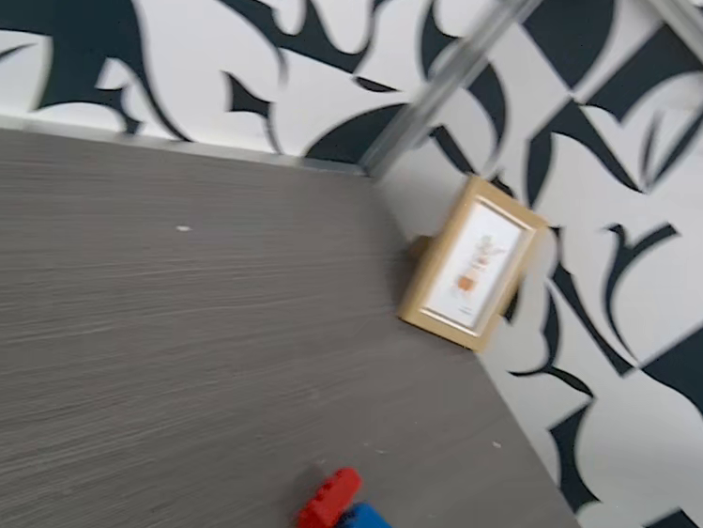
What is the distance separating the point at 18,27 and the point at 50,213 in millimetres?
154

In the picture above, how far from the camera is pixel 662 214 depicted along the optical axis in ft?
2.625

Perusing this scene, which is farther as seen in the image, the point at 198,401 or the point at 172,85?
the point at 172,85

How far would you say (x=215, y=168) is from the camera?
0.769 m

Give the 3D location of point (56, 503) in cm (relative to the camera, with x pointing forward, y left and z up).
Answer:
(41.9, 19.8, -15.2)

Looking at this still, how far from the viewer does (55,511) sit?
1.361ft

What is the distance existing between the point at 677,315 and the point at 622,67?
307 millimetres

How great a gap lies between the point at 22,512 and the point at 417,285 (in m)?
0.523

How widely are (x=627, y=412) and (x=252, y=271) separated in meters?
0.525

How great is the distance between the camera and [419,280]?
81.2cm

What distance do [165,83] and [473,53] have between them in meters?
0.457

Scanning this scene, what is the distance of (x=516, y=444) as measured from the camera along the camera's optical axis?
2.638ft

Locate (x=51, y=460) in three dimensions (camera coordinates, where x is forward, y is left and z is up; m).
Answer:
(0.436, 0.209, -0.130)

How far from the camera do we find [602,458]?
0.837m

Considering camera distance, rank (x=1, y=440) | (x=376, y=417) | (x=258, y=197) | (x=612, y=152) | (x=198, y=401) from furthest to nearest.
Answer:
(x=612, y=152), (x=258, y=197), (x=376, y=417), (x=198, y=401), (x=1, y=440)

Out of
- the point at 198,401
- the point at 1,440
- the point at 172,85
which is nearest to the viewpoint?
the point at 1,440

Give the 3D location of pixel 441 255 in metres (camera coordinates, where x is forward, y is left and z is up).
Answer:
(0.811, -0.117, 0.008)

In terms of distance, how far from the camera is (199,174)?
74.6 centimetres

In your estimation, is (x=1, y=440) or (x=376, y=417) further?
(x=376, y=417)

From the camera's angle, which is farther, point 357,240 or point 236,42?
point 357,240

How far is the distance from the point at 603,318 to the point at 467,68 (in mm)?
393

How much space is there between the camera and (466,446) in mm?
736

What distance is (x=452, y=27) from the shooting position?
914 mm
